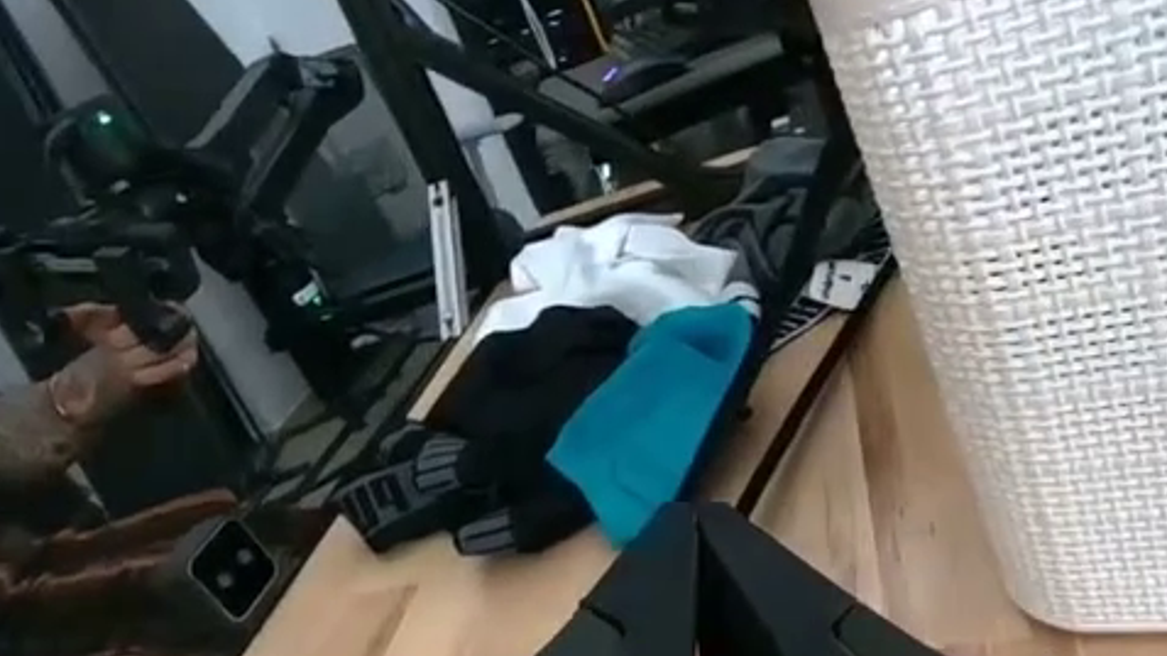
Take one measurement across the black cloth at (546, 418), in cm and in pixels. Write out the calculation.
True size ≈ 15.4 cm
Opposite edges: (444, 527), (634, 326)
Size in pixels = √((634 − 444)² + (527 − 326)²) = 277 px
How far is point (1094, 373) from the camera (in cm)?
18.4
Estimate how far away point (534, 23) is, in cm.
334.4
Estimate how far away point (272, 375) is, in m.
2.753
